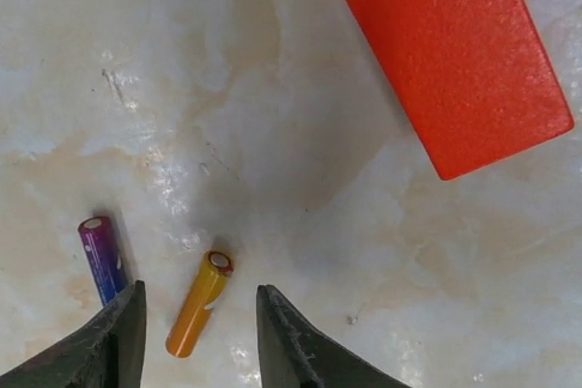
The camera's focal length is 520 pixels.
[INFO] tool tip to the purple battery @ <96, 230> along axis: 2.4 cm.
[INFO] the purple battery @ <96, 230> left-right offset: Left 3.3 cm.
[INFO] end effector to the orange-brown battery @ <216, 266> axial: 1.3 cm.
